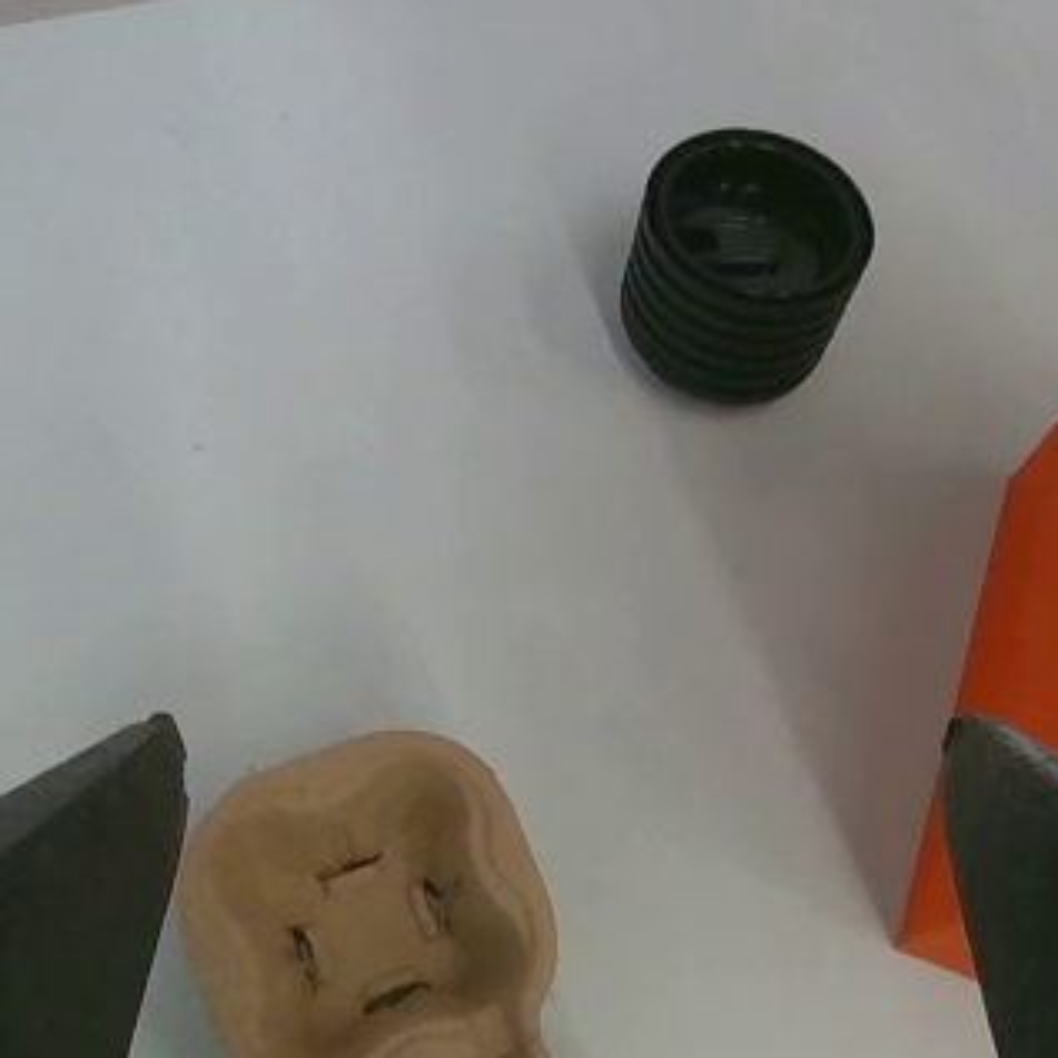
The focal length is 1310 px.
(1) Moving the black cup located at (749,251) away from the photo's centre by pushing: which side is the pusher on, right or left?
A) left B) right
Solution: A
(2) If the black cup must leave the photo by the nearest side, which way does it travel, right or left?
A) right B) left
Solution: A
